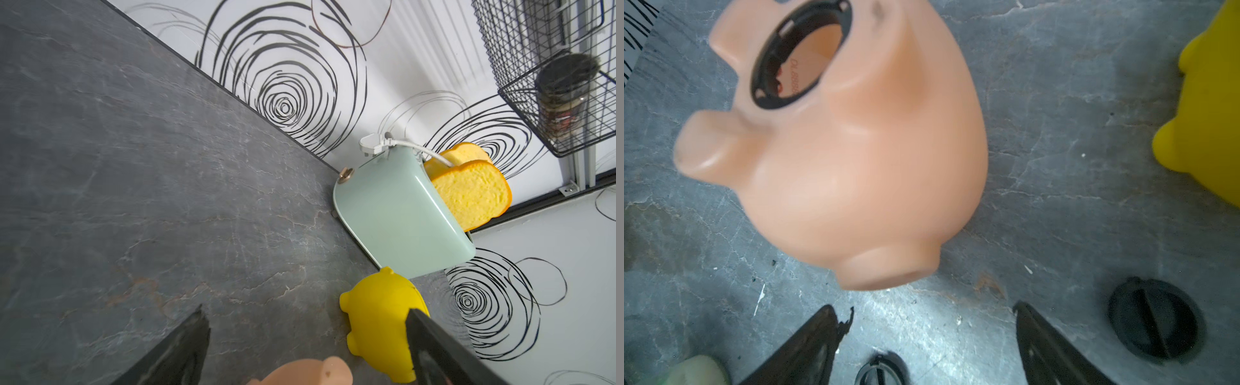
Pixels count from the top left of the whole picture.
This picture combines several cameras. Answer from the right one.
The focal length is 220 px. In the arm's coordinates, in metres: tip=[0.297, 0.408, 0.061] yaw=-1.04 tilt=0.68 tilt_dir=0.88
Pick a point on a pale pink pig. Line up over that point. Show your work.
Pale pink pig: pixel (837, 150)
Going straight down, the gripper lands at: (945, 287)
Error right in the image ~ -0.014 m
Error up in the image ~ 0.055 m
Image right, in the arm's axes = (cos(yaw), sin(yaw)) = (cos(-1.04), sin(-1.04)) = (0.506, -0.862)
Image up, in the arm's axes = (-sin(yaw), cos(yaw)) = (0.862, 0.506)
Move = error right * image right + error up * image up = -0.014 * (0.506, -0.862) + 0.055 * (0.862, 0.506) = (0.040, 0.040) m
New position = tip + move = (0.297, 0.408) + (0.040, 0.040) = (0.337, 0.448) m
Length of the move = sqrt(0.040**2 + 0.040**2) = 0.057 m
Lined up before moving (within 0.02 m)? 0.057 >= 0.02, so no
